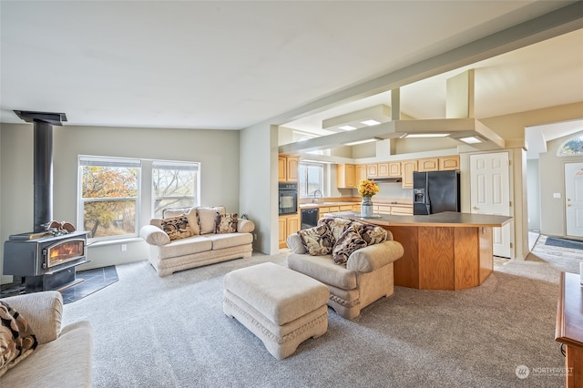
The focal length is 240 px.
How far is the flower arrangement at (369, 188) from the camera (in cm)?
345.3
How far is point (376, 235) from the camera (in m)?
2.85
